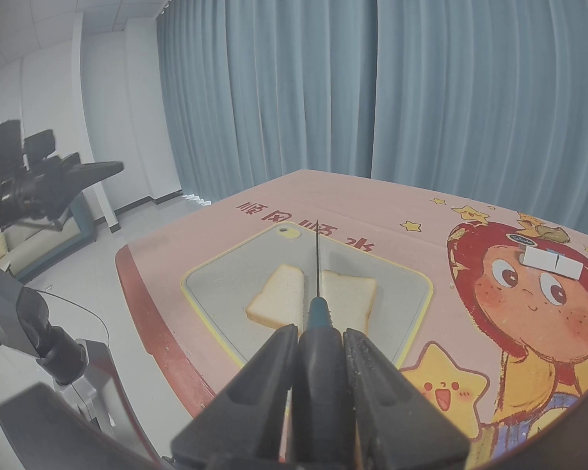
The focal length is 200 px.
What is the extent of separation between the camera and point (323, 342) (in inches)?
3.08

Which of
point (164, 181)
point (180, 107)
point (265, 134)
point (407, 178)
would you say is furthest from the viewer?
point (164, 181)

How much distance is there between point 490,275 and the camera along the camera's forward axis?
0.620 ft

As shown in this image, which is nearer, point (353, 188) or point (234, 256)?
point (234, 256)

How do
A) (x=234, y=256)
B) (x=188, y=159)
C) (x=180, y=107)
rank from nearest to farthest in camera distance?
(x=234, y=256), (x=180, y=107), (x=188, y=159)

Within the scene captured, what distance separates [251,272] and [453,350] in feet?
0.768

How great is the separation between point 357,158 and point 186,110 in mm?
2037

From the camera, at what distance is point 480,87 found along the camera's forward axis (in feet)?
1.590

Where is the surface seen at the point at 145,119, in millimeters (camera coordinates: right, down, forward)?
(-2052, -1505, 2195)

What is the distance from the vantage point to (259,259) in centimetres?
27.5

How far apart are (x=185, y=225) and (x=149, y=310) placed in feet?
0.718

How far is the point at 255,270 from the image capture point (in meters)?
0.257

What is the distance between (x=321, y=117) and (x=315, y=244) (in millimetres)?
1027

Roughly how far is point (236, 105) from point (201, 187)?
4.144 feet

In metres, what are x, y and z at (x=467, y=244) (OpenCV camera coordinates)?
(0.267, 0.018, 0.247)

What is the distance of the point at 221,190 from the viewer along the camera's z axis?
6.891 feet

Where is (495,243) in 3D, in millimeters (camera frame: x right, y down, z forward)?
(327, 18, 236)

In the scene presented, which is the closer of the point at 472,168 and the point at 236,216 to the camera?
the point at 236,216

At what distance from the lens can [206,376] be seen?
0.482 feet

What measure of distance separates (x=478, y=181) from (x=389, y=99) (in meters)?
0.565

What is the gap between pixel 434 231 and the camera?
11.40 inches

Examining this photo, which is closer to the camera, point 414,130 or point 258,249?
point 258,249

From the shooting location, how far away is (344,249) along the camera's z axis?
0.273 meters
